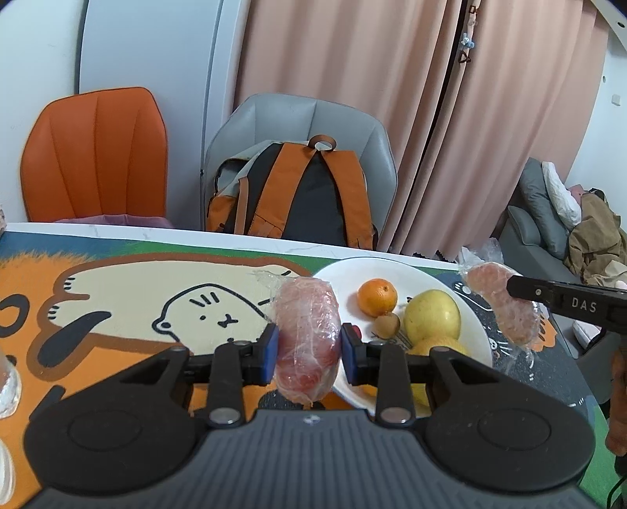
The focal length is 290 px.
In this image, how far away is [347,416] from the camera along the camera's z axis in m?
0.060

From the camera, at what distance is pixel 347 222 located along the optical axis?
625 millimetres

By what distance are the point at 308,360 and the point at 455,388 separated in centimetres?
7.8

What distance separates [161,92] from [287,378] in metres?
0.945

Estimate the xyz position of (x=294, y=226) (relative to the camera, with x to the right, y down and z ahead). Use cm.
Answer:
(-3.2, -7.0, 59.5)

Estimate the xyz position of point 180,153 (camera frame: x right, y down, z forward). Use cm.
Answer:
(-42.8, -35.4, 84.7)

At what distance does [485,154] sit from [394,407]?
72.95 inches

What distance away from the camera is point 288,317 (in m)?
0.146

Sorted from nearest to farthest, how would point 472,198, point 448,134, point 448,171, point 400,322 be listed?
point 400,322 → point 448,134 → point 448,171 → point 472,198

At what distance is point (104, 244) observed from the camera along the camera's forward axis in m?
0.324

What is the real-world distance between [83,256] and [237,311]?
0.752 feet

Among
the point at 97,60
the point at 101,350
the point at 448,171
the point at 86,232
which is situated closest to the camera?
the point at 101,350

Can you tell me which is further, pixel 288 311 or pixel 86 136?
pixel 86 136

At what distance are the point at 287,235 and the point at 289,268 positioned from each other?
23.0 cm

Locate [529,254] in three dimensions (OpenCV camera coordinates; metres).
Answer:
(1.420, -0.040, 1.498)

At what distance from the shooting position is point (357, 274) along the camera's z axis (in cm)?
32.9

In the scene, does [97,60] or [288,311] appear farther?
[97,60]

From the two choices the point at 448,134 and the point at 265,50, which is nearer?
the point at 265,50

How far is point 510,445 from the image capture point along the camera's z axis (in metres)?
0.041

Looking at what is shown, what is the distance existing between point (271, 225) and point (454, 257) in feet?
5.764

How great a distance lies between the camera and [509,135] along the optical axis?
4.519 feet

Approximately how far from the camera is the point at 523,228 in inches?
62.38

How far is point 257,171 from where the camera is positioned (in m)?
0.624
